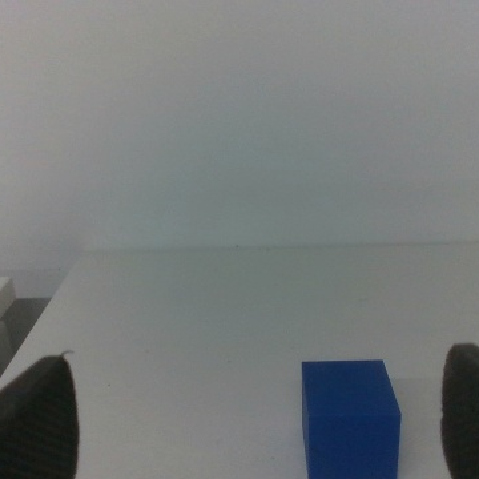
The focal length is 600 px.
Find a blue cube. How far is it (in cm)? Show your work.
Pixel: (349, 415)
Endpoints: (304, 419), (401, 419)
Span in pixels = 401 − 304 = 97 px
Physical span ≈ 5.0 cm
Depth = focal length × physical span ÷ span in pixels = 600 × 5.0 ÷ 97 = 30.9 cm
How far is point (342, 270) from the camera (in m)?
0.587
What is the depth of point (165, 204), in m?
0.632
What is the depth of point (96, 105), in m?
0.592
